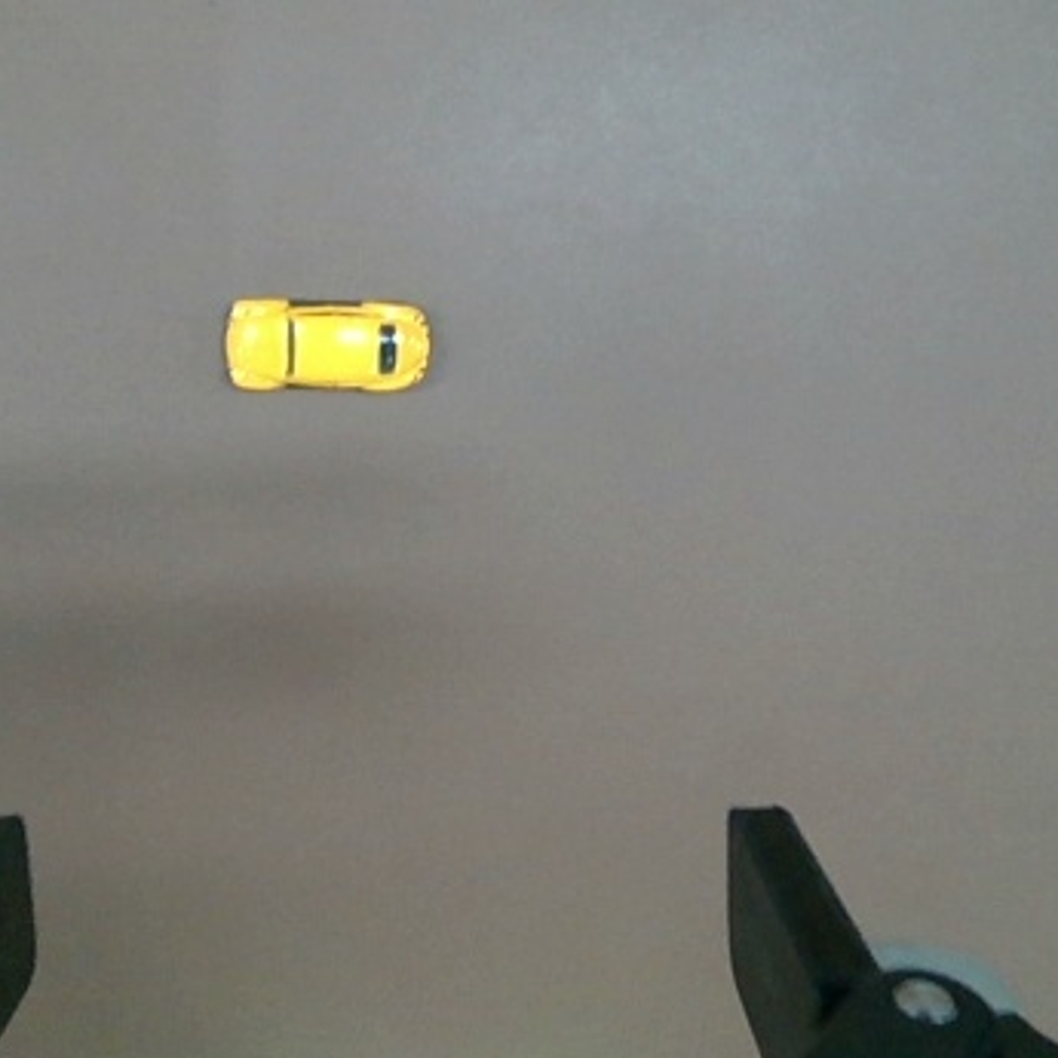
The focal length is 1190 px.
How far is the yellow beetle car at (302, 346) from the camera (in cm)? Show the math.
Real size ≈ 10.4 cm
Edges: (225, 346), (427, 346)
Apparent size = 427 − 225 = 202 px
Depth = focal length × real size / apparent size = 1190 × 10.4 / 202 = 61.3 cm
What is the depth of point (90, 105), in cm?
62.7
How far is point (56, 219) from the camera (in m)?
0.63
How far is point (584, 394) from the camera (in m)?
0.64
